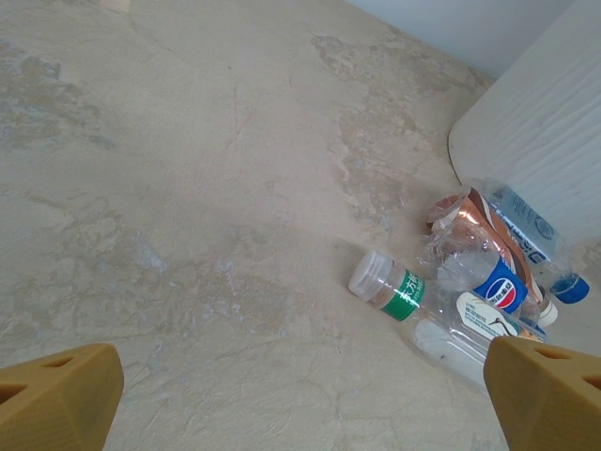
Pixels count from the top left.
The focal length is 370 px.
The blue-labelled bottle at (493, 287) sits thirty centimetres from the camera.
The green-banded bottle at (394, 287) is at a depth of twenty-eight centimetres.
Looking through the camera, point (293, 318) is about twenty-eight centimetres away.
